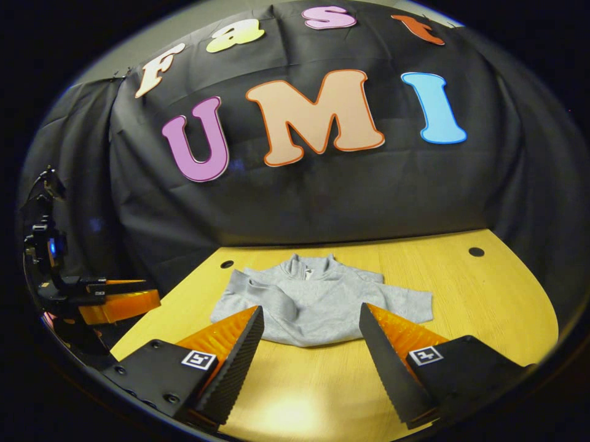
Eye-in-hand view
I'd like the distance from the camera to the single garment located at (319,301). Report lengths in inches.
15.9
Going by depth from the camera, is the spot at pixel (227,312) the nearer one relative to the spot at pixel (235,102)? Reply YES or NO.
YES
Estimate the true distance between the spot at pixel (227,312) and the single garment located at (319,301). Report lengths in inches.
8.8
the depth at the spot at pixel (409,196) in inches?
21.2
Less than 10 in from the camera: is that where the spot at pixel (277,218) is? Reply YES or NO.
NO
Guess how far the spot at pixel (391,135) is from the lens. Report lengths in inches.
19.5
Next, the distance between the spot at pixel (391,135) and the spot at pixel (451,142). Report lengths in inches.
8.5
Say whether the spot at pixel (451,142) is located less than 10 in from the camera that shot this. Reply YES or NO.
NO
